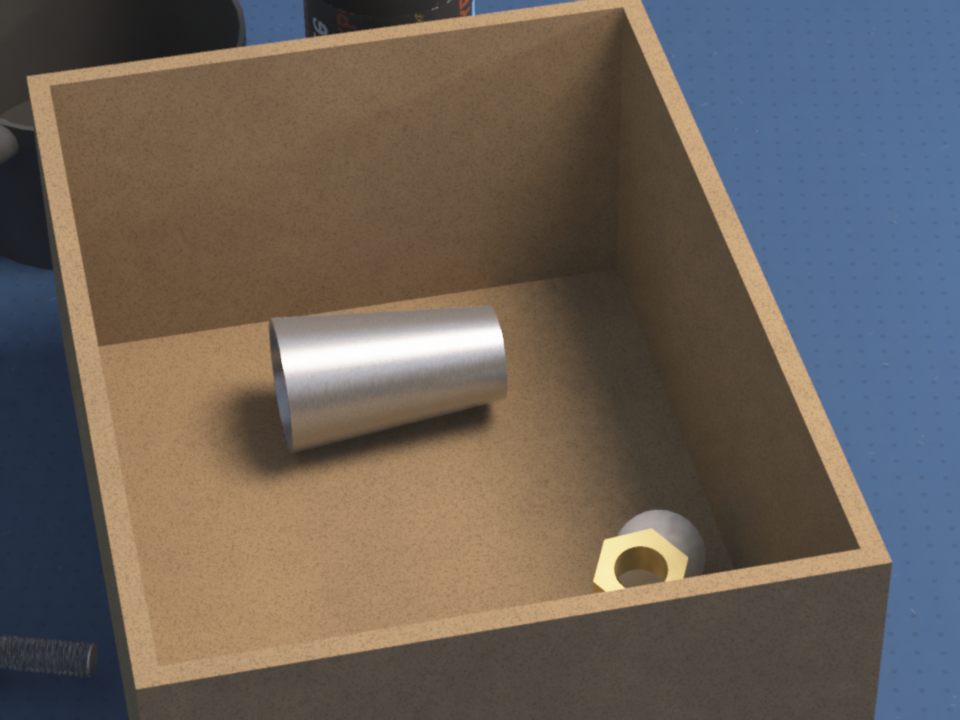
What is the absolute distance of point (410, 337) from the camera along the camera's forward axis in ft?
4.78

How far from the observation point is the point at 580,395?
1.51m

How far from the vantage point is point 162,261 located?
1517 millimetres

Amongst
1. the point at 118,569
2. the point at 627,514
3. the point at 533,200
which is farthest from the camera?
the point at 533,200

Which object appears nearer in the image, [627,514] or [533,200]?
[627,514]

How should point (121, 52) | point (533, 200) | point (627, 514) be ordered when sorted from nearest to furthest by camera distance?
1. point (627, 514)
2. point (533, 200)
3. point (121, 52)

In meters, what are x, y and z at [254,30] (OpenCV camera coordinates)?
(-0.131, -0.191, 1.754)

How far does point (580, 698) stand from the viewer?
1.20 metres

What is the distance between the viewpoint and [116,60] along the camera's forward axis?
5.578 feet

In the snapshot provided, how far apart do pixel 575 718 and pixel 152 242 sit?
0.41 metres

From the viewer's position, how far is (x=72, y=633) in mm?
1400

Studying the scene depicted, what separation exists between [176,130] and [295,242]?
0.319ft

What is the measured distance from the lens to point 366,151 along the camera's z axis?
4.917 feet

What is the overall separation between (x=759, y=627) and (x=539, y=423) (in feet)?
1.04

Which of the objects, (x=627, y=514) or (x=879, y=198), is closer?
(x=627, y=514)

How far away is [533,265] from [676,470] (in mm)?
159

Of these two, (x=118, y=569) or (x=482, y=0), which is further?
(x=482, y=0)

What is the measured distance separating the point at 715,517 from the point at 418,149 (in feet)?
0.78

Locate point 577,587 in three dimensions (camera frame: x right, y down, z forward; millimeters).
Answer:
(46, 106, 1414)

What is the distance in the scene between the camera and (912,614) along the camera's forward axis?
1402 mm

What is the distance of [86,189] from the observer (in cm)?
147.7

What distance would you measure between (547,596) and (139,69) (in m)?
0.32

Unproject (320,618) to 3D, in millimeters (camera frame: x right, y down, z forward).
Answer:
(-74, 120, 1401)
